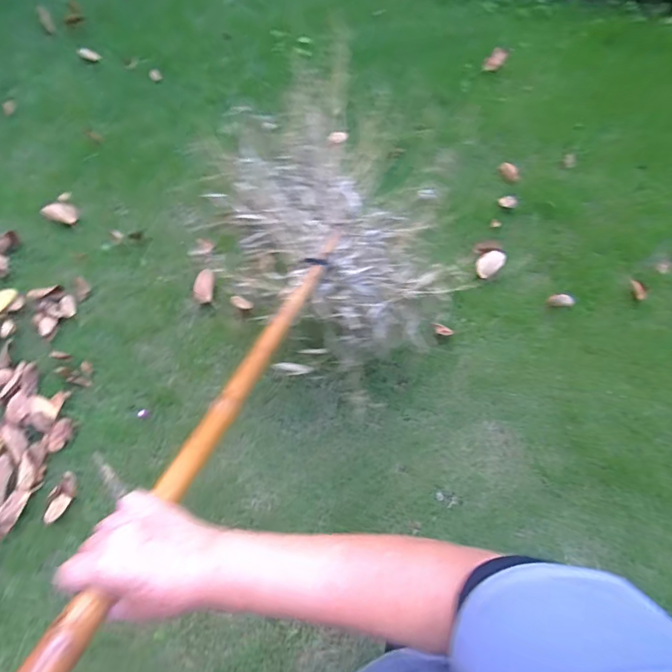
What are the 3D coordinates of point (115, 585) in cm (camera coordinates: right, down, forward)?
(-15.6, 17.7, 31.5)

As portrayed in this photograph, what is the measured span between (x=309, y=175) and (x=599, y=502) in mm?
1111

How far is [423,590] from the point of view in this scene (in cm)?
30.7

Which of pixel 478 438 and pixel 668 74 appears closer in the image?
pixel 478 438

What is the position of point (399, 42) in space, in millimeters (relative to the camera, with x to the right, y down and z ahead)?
(282, -1307, 2085)

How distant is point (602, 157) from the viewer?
169.4 cm

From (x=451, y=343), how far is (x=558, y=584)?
3.881 ft

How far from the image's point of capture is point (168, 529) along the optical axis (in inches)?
13.64

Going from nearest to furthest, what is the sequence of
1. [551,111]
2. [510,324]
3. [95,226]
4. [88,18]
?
[510,324] → [95,226] → [551,111] → [88,18]

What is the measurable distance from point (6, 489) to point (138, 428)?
14.47 inches

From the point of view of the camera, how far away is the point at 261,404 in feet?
4.39

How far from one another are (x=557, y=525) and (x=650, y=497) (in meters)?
0.25

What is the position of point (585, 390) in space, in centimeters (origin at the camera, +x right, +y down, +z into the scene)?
(69.8, 15.5, 130.1)

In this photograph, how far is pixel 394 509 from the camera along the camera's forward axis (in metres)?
1.21

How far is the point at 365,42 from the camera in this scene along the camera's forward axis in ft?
6.78

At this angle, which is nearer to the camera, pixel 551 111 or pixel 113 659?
pixel 113 659

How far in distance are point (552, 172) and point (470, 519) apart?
4.025 ft

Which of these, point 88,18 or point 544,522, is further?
point 88,18

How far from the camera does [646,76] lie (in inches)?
72.33

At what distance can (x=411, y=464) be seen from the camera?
4.112 ft

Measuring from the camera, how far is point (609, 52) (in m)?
1.95

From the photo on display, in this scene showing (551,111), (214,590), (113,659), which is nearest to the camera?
(214,590)

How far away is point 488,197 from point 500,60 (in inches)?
26.78
